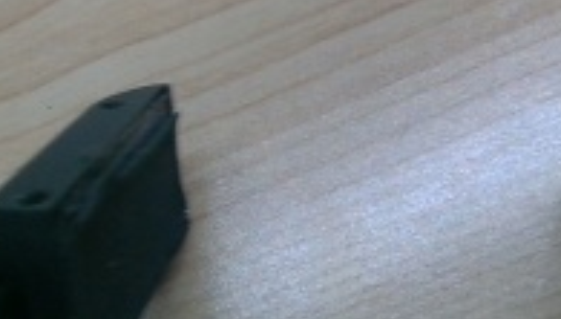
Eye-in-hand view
[request] Between pixel (x=329, y=199) and pixel (x=145, y=274), what's closest to the camera?
[reply] pixel (x=145, y=274)
[request] depth of pixel (x=398, y=182)
[reply] around 4.3in
[request] Which is closer: pixel (x=470, y=297), pixel (x=76, y=67)?
[reply] pixel (x=470, y=297)
[request] Tell me which of pixel (x=355, y=285) and pixel (x=352, y=12) is more distant from the lens.
[reply] pixel (x=352, y=12)
[request] how far pixel (x=145, y=274) from pixel (x=76, y=67)
[reply] around 2.1in
[request] what is distance between pixel (x=398, y=182) and pixel (x=329, y=199)
[reply] around 0.5in
[request] From pixel (x=352, y=12), how far is pixel (x=355, y=285)?
[reply] around 2.1in
